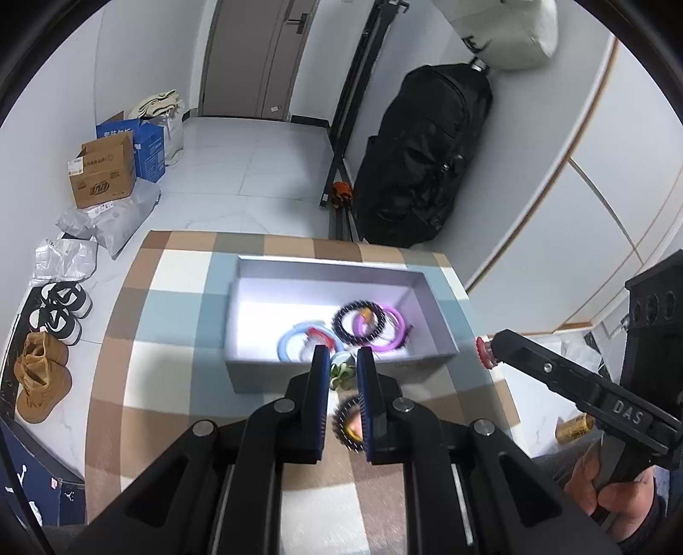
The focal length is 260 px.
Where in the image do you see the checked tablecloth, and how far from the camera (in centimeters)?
(171, 307), 22.0 centimeters

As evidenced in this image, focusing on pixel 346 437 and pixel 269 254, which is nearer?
pixel 346 437

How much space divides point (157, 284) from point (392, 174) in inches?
17.46

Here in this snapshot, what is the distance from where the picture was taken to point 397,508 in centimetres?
15.6

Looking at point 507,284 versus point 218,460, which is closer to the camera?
point 218,460

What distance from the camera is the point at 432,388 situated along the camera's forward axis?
0.242 meters

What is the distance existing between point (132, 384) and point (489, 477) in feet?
0.803

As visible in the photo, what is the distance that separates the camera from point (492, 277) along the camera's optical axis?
48.2 cm

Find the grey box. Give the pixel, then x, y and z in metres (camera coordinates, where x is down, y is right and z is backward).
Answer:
(256, 376), at (0.059, -0.059, -0.169)

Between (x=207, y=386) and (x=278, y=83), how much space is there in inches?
95.36

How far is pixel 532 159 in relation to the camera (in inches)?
12.08

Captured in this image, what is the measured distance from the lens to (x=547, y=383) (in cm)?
10.5

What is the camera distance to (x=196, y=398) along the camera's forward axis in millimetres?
177

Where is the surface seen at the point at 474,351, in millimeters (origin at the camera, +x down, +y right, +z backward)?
(74, 163, -285)

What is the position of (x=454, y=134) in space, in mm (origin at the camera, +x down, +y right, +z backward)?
(-267, 193, -359)

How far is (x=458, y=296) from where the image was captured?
1.129ft

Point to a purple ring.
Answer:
(389,329)

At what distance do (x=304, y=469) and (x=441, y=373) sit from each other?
16.9 centimetres

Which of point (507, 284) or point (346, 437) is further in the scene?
point (507, 284)

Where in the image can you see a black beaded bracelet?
(343, 419)

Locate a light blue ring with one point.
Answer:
(295, 342)

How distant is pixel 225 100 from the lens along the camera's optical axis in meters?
1.700

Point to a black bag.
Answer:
[418, 153]
